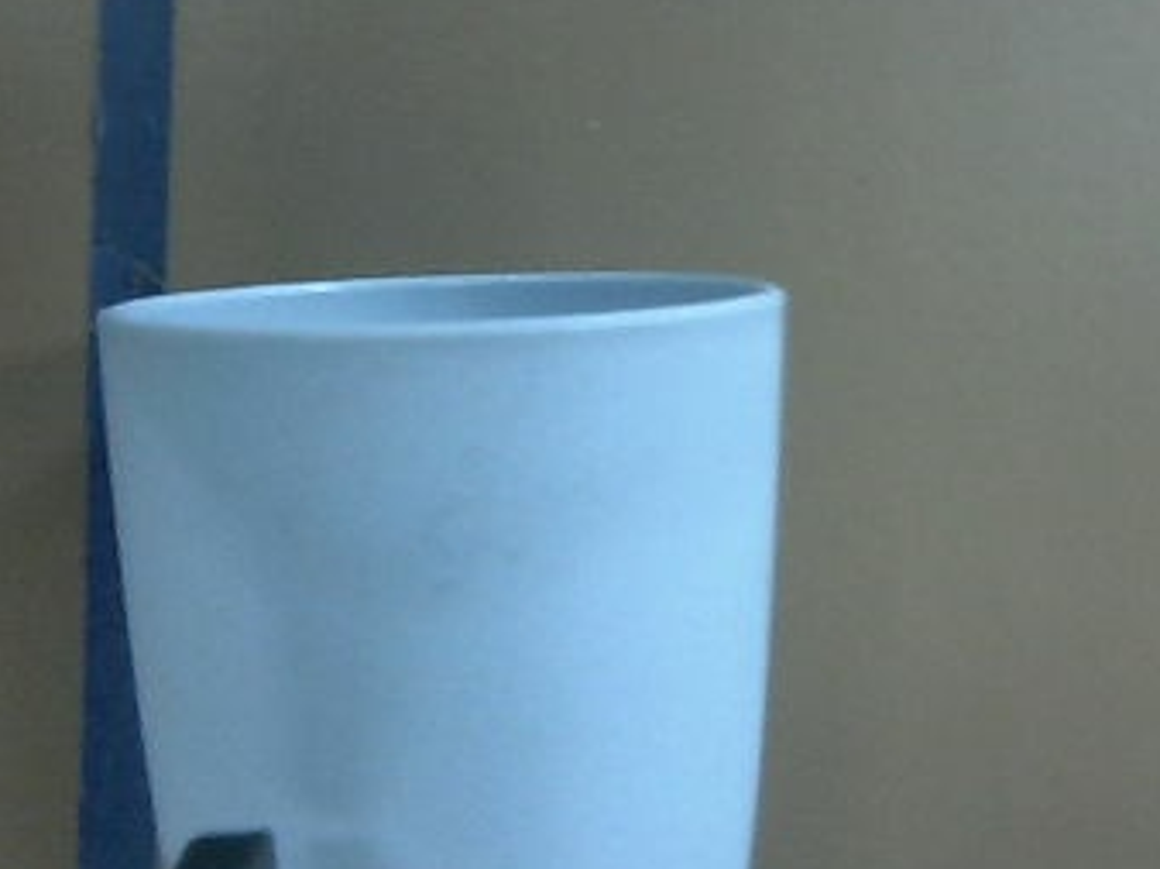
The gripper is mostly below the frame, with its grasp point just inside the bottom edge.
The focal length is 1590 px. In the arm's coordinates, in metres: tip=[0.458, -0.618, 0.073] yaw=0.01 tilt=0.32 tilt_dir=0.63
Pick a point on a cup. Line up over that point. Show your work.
Cup: at (447, 520)
Going straight down, the gripper lands at: (687, 805)
Error right in the image ≈ -0.029 m
Error up in the image ≈ 0.034 m
Image right, in the arm's axes = (cos(yaw), sin(yaw)) = (cos(0.01), sin(0.01)) = (1.000, 0.010)
Image up, in the arm's axes = (-sin(yaw), cos(yaw)) = (-0.010, 1.000)
Move = error right · image right + error up · image up = -0.029 · (1.000, 0.010) + 0.034 · (-0.010, 1.000) = (-0.029, 0.034) m
Goal = tip + move = (0.458, -0.618) + (-0.029, 0.034) = (0.429, -0.584) m
Length of the move = √((-0.029)² + 0.034²) = 0.045 m
Lined up already (within 0.02 m)? 0.045 ≥ 0.02, so no
